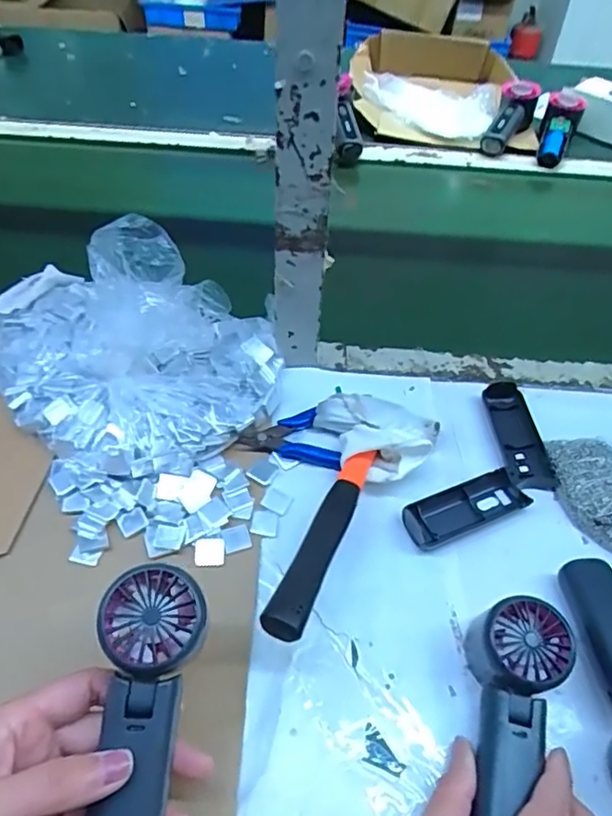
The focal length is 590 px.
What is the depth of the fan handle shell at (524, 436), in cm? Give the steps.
Edge pixels: (496, 382), (537, 489)
Real size ≈ 10.0 cm
Size in the image = sqrt((537 - 496)^2 + (489 - 382)^2) = 115 px
Depth = focal length * real size / size in the image = 590 * 10.0 / 115 = 51.3 cm
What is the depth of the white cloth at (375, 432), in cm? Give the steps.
Edge pixels: (316, 407), (427, 456)
Real size ≈ 10.2 cm
Size in the image = sqrt((427 - 316)^2 + (456 - 407)^2) = 121 px
Depth = focal length * real size / size in the image = 590 * 10.2 / 121 = 49.7 cm
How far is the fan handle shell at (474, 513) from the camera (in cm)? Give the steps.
Edge pixels: (408, 534), (514, 485)
Real size ≈ 9.2 cm
Size in the image = sqrt((514 - 408)^2 + (534 - 485)^2) = 117 px
Depth = focal length * real size / size in the image = 590 * 9.2 / 117 = 46.4 cm
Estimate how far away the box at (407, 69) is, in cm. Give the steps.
Edge pixels: (350, 74), (515, 74)
Real size ≈ 27.3 cm
Size in the image = 515 - 350 = 165 px
Depth = focal length * real size / size in the image = 590 * 27.3 / 165 = 97.6 cm
